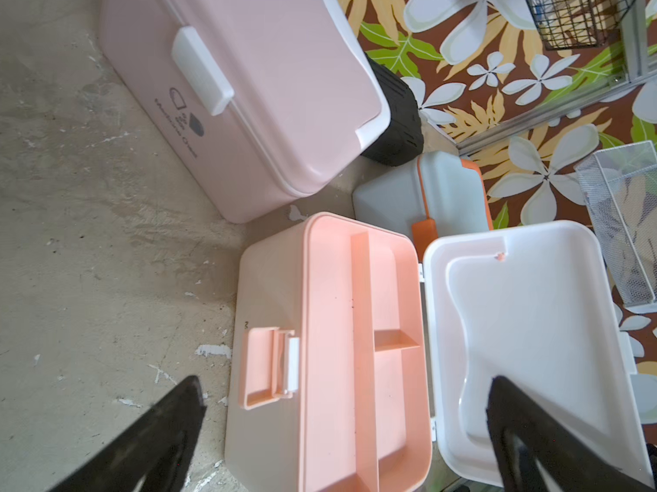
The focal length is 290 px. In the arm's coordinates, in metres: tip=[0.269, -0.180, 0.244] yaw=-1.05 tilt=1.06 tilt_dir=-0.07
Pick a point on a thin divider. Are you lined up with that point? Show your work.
Thin divider: pixel (361, 240)
Going straight down, the gripper lands at: (155, 361)
Offset right in the picture ≈ 0.129 m
Offset up in the picture ≈ 0.102 m
Picture right, in the arm's axes = (cos(yaw), sin(yaw)) = (cos(-1.05), sin(-1.05)) = (0.498, -0.867)
Picture up, in the arm's axes = (-sin(yaw), cos(yaw)) = (0.867, 0.498)
Move = offset right × picture right + offset up × picture up = 0.129 × (0.498, -0.867) + 0.102 × (0.867, 0.498) = (0.153, -0.061) m
Target = tip + move = (0.269, -0.180) + (0.153, -0.061) = (0.422, -0.241) m
Length of the move = √(0.153² + (-0.061)²) = 0.165 m
Lined up (within 0.02 m)? 0.165 ≥ 0.02, so no
